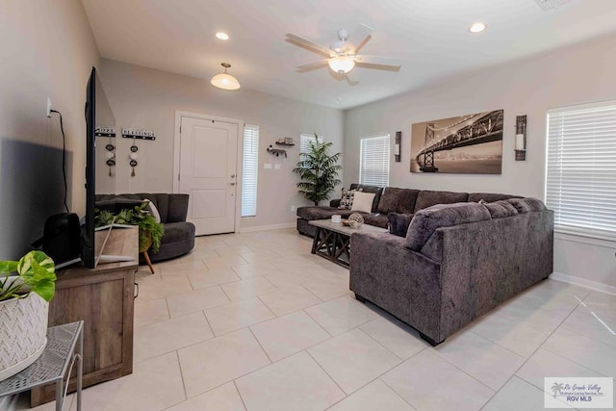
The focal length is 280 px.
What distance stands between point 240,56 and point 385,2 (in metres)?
2.04

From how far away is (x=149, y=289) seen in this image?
2709mm

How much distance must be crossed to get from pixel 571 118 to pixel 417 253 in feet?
9.48

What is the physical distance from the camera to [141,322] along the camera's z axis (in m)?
2.11

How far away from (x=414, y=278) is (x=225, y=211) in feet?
13.0

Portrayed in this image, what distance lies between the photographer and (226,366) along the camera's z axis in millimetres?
1677

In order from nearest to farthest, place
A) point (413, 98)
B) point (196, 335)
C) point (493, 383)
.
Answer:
1. point (493, 383)
2. point (196, 335)
3. point (413, 98)

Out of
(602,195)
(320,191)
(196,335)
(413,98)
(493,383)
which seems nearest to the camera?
(493,383)

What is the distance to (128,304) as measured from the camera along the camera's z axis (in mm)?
1562

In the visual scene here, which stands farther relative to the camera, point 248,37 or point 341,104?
point 341,104

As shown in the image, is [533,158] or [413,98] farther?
[413,98]

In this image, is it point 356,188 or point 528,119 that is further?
point 356,188

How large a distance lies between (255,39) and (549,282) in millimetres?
4428

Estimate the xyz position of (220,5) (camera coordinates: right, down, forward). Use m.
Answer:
(-0.82, -1.88, 2.60)

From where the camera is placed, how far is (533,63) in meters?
3.46

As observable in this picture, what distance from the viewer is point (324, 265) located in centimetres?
360

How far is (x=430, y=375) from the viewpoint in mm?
1641

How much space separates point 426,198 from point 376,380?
342cm

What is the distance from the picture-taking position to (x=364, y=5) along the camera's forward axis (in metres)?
2.52

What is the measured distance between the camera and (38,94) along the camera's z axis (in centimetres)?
169

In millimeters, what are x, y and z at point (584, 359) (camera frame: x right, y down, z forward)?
(1825, 1015, 1826)

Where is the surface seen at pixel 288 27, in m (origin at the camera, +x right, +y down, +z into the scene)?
(-0.21, -1.88, 2.93)

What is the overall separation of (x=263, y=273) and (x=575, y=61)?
4.31 metres
